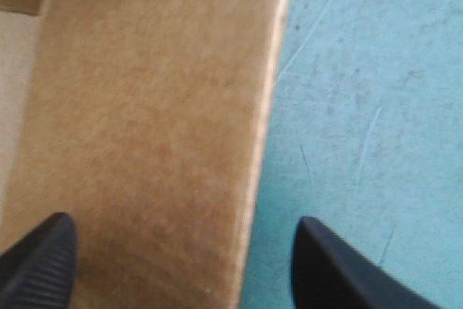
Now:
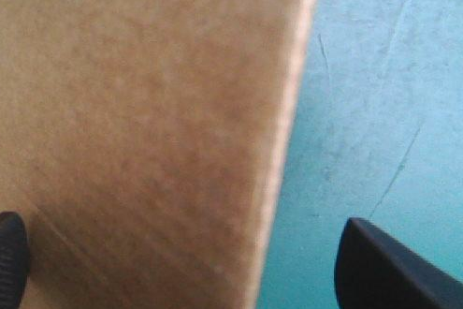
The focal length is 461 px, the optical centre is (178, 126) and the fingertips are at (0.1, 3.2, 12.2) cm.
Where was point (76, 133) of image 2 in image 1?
[95, 199]
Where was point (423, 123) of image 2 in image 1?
[395, 227]
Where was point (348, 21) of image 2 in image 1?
[325, 135]
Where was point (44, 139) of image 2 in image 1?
[64, 208]
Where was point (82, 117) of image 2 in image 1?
[103, 184]
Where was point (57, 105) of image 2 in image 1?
[81, 177]
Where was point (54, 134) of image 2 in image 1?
[75, 202]
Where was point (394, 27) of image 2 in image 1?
[363, 142]
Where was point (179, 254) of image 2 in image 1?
[178, 285]
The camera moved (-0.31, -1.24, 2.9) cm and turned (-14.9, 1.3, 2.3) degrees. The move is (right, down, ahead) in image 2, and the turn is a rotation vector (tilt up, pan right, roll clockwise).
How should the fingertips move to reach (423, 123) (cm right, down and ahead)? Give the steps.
Same point in image 1: (395, 227)
Lens distortion: small
Corrected for the turn = (395, 227) rotated by (14.9, -1.3, -2.3) degrees = (380, 97)
Shift in x = 380 - 423 = -43 px
Pixels from centre = 380 - 178 = 202 px
Depth = (focal length * move right - pixels from centre * move ahead) / shift = (461 * (-0.31) - 202 * 2.9) / (-43) = (-142.91 - 585.8) / (-43) = -728.71 / (-43) = 16.9 cm
Right of the camera = (x - centre x) * depth / focal length = (423 - 178) * 16.9 / 461 = 9.0 cm
Down from the camera = (y - centre y) * depth / focal length = (123 - 126) * 16.9 / 461 = -0.1 cm
Offset = (right, down, depth) - fingertips = (9.0, -0.1, 16.9) - (0.1, 3.2, 12.2) = (8.9, -3.3, 4.7) cm
Between the fingers? no
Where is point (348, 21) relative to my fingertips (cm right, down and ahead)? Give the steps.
Same point in image 1: (325, 135)
Lens distortion: small
Corrected for the turn = (325, 135) rotated by (14.9, -1.3, -2.3) degrees = (316, 7)
Shift in x = 316 - 348 = -32 px
Pixels from centre = 316 - 178 = 138 px
Depth = (focal length * move right - pixels from centre * move ahead) / shift = (461 * (-0.31) - 138 * 2.9) / (-32) = (-142.91 - 400.2) / (-32) = -543.11 / (-32) = 17.0 cm
Right of the camera = (x - centre x) * depth / focal length = (348 - 178) * 17.0 / 461 = 6.3 cm
Down from the camera = (y - centre y) * depth / focal length = (21 - 126) * 17.0 / 461 = -3.9 cm
Offset = (right, down, depth) - fingertips = (6.3, -3.9, 17.0) - (0.1, 3.2, 12.2) = (6.2, -7.1, 4.8) cm
Between the fingers? no
